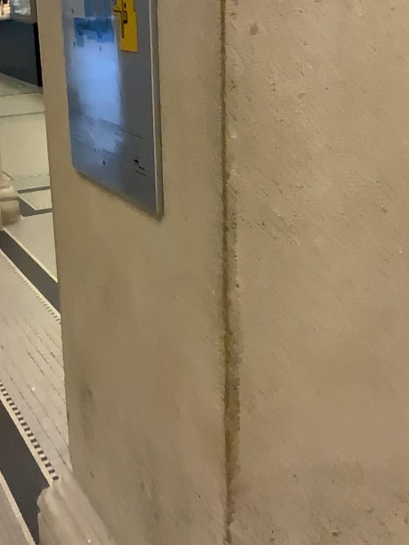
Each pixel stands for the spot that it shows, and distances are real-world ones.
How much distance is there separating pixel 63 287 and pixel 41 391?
134cm

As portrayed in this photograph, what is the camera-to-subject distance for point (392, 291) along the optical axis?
4.58 ft

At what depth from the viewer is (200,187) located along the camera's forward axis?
122 centimetres

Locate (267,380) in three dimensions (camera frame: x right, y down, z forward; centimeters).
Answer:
(10, 17, 132)

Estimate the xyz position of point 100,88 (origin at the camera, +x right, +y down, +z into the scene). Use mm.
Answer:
(-196, -351, 1469)

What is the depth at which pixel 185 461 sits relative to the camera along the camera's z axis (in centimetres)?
148

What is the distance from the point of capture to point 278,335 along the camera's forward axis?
4.26 ft

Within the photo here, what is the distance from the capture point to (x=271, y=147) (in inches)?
46.4

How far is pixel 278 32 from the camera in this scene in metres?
1.12

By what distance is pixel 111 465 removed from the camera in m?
1.87

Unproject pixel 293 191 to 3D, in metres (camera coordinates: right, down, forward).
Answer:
(0.14, -0.13, 1.22)

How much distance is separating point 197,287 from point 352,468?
1.52 ft

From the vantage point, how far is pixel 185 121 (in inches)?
47.8

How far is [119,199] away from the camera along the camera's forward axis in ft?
4.92
